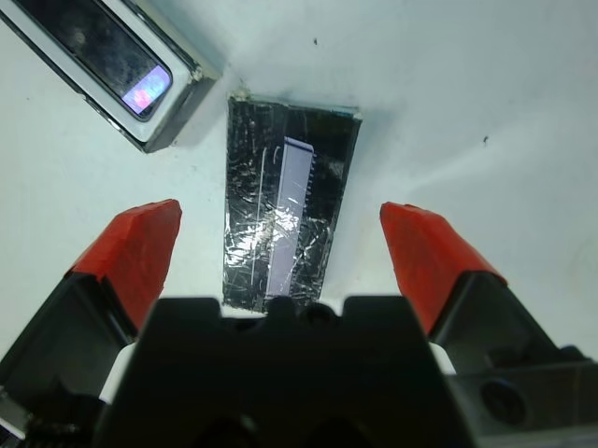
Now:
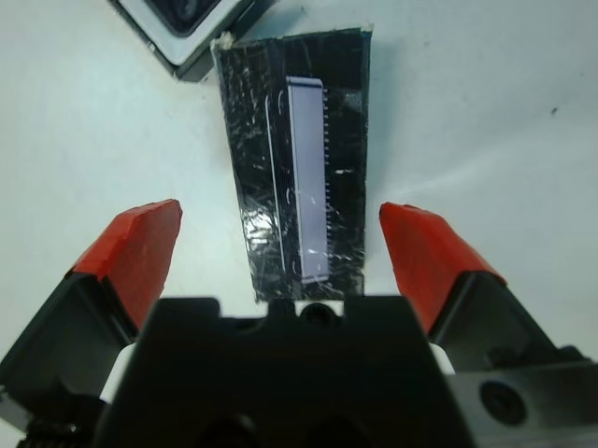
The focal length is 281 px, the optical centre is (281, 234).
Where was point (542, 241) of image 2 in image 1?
[495, 258]
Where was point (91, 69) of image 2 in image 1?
[88, 141]
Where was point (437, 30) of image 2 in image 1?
[358, 84]
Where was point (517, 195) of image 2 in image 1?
[460, 218]
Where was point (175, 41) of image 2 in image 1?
[139, 125]
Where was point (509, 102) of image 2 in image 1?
[436, 137]
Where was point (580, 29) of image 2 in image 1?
[502, 59]
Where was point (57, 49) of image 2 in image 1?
[61, 127]
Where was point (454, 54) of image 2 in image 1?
[376, 103]
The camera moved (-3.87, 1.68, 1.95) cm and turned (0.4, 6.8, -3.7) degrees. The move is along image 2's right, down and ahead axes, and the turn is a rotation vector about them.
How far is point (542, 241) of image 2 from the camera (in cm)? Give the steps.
Match in image 1: (495, 258)
Lens distortion: small
Without the rotation = (495, 258) rotated by (-0.4, -6.8, 3.7) degrees = (445, 270)
Parallax in x = 445 - 542 = -97 px
Pixels from centre = 445 - 281 = 164 px
Depth = (focal length * move right - pixels from centre * move ahead) / parallax = (281 * (-3.87) - 164 * 1.95) / (-97) = (-1087.47 - 319.8) / (-97) = -1407.27 / (-97) = 14.5 cm
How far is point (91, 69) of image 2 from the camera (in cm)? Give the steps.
Match in image 1: (88, 141)
Lens distortion: small
Without the rotation = (88, 141) rotated by (-0.4, -6.8, 3.7) degrees = (42, 120)
Parallax in y = 120 - 69 = 51 px
Pixels from centre = 120 - 234 = -114 px
Depth = (focal length * move down - pixels from centre * move ahead) / parallax = (281 * 1.68 - (-114) * 1.95) / 51 = (472.08 - (-222.3)) / 51 = 694.38 / 51 = 13.6 cm
